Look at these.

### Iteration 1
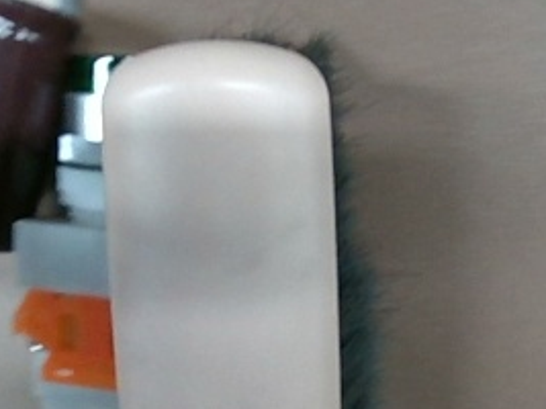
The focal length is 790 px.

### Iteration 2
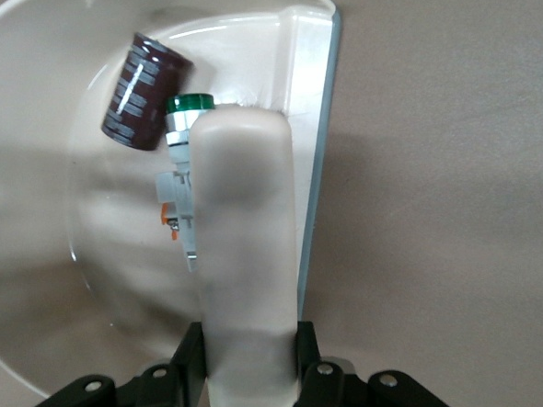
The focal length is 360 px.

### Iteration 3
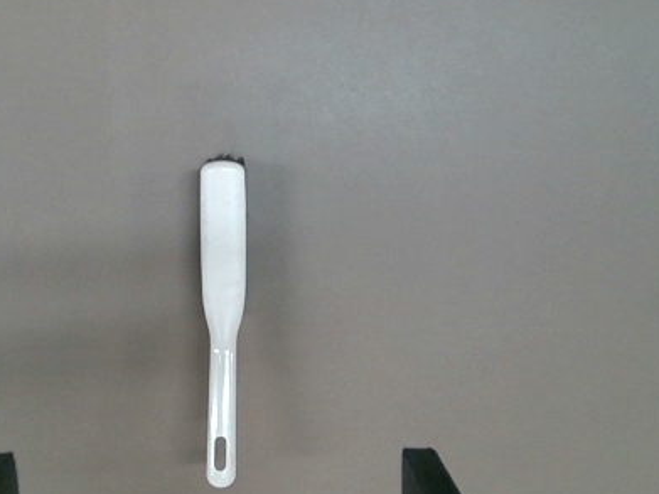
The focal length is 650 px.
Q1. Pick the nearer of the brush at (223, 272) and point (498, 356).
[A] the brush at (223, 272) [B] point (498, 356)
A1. [A]

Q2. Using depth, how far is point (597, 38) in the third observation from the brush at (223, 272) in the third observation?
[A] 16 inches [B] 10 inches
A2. [A]

